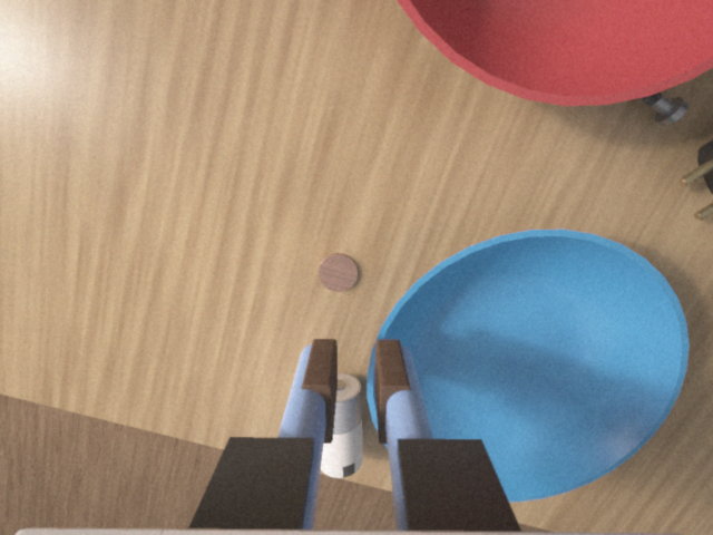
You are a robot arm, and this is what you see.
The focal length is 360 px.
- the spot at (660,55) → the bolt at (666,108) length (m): 0.039
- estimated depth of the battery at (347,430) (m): 0.191
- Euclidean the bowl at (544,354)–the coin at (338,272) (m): 0.122
